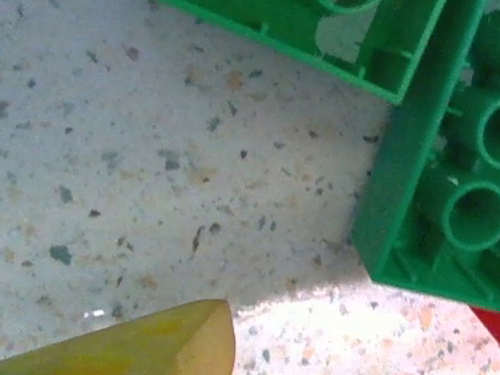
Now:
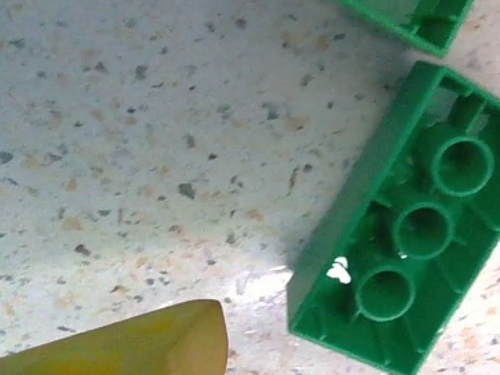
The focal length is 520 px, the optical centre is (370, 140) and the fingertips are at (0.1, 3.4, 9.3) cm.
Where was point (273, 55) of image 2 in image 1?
[173, 92]
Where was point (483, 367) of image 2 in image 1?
out of view
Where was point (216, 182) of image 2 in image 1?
[98, 244]
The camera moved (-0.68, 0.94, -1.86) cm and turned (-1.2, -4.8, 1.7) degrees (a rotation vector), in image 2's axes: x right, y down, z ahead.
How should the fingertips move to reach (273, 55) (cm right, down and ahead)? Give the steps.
Match in image 1: (173, 92)
Lens distortion: small
Corrected for the turn = (173, 92) rotated by (1.2, 4.8, -1.7) degrees = (220, 88)
Parallax in x = 220 - 273 = -53 px
Pixels from centre = 220 - 370 = -150 px
Depth = (focal length * move right - pixels from centre * move ahead) / parallax = (520 * (-0.68) - (-150) * (-1.86)) / (-53) = (-353.6 - 279) / (-53) = -632.6 / (-53) = 11.9 cm
Right of the camera = (x - centre x) * depth / focal length = (273 - 370) * 11.9 / 520 = -2.2 cm
Down from the camera = (y - centre y) * depth / focal length = (55 - 140) * 11.9 / 520 = -1.9 cm
Offset = (right, down, depth) - fingertips = (-2.2, -1.9, 11.9) - (0.1, 3.4, 9.3) = (-2.3, -5.3, 2.6) cm
Would closing now pinch that exact spot? no
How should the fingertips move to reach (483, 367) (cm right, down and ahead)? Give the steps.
Match in image 1: out of view, so can't triangulate
Depth ~ 14.6 cm
Right of the camera = (x - centre x) * depth / focal length = (483 - 370) * 14.6 / 520 = 3.2 cm
Down from the camera = (y - centre y) * depth / focal length = (367 - 140) * 14.6 / 520 = 6.4 cm
Offset = (right, down, depth) - fingertips = (3.2, 6.4, 14.6) - (0.1, 3.4, 9.3) = (3.1, 3.0, 5.3) cm
Would closing now pinch that exact spot? no
